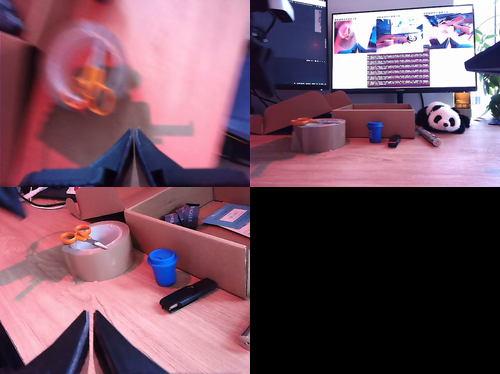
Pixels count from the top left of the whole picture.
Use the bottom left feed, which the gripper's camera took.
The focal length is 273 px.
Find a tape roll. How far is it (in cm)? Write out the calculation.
Location: (97, 260)
Opposite edges: (63, 259), (131, 245)
Size in pixels = √((131 − 63)² + (259 − 245)²) = 69 px
Real size ≈ 10.6 cm
Depth = focal length × real size / size in pixels = 273 × 10.6 / 69 = 41.9 cm
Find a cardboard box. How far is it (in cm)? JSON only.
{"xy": [203, 223], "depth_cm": 46.2}
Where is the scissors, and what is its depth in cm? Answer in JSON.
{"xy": [82, 235], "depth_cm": 42.8}
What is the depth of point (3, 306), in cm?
42.3
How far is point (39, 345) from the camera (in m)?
0.332
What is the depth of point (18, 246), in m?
0.597
